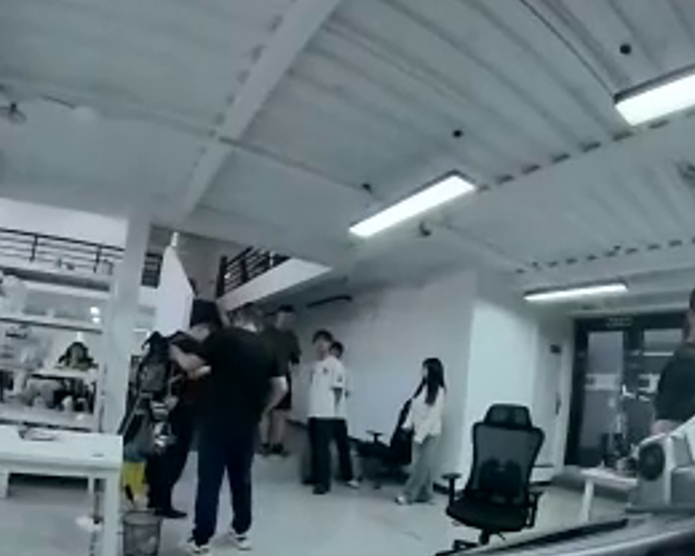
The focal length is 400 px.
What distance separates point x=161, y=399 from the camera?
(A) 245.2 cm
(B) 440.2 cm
(A) 245.2 cm
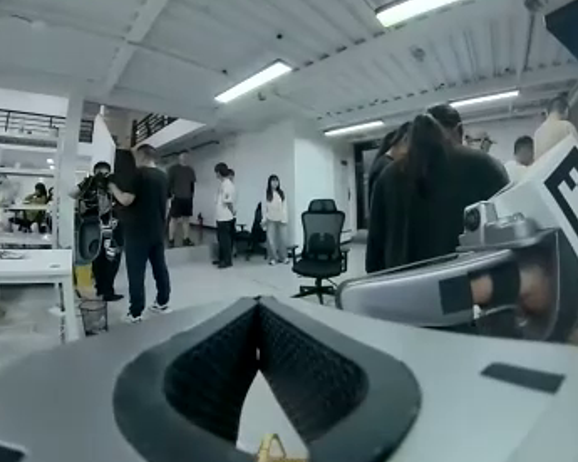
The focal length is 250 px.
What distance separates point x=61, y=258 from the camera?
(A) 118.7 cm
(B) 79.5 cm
(A) 118.7 cm
